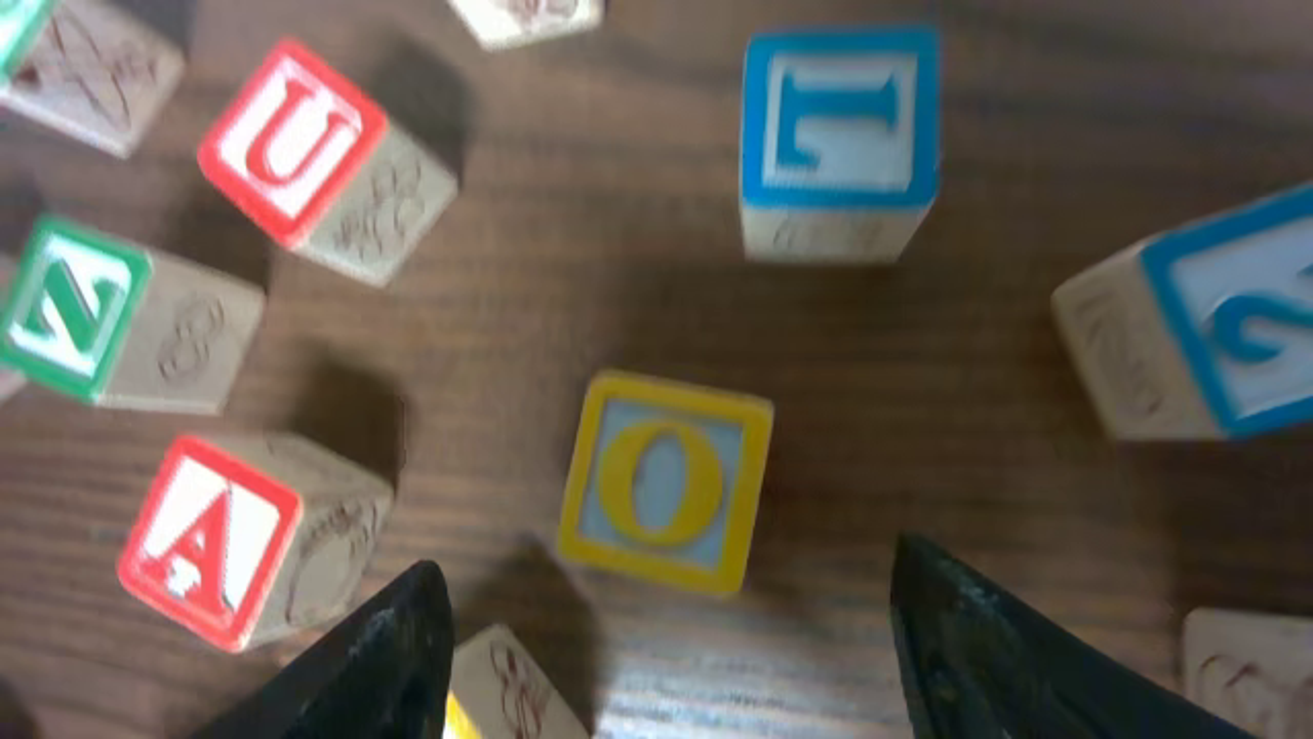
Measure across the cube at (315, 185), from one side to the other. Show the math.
Actual span ≈ 3.1 cm
Edges: (273, 239), (377, 107)
Span in the image = √((377 − 273)² + (239 − 107)²) = 168 px
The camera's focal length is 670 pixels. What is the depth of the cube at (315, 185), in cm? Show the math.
Depth = focal length × actual span ÷ span in the image = 670 × 3.1 ÷ 168 = 12.4 cm
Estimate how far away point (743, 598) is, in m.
0.128
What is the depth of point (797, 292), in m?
0.133
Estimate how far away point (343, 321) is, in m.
0.150
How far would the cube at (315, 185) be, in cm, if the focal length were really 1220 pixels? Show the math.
Depth = focal length × actual span ÷ span in the image = 1220 × 3.1 ÷ 168 = 22.5 cm
